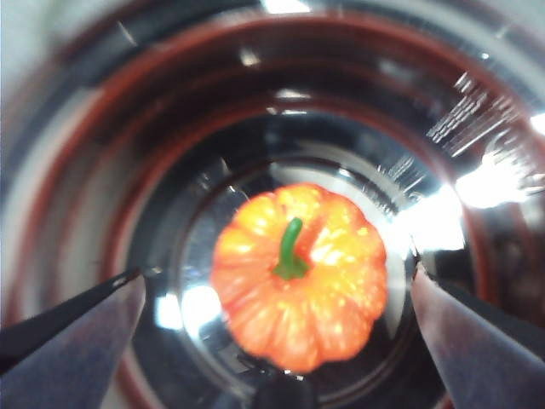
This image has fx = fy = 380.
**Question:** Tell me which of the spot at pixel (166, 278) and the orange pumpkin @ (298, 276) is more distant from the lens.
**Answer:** the spot at pixel (166, 278)

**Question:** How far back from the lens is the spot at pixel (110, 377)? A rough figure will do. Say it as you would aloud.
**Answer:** eleven centimetres

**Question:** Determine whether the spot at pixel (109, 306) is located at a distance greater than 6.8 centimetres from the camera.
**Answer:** yes

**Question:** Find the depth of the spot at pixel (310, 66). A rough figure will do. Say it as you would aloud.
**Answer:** eighteen centimetres

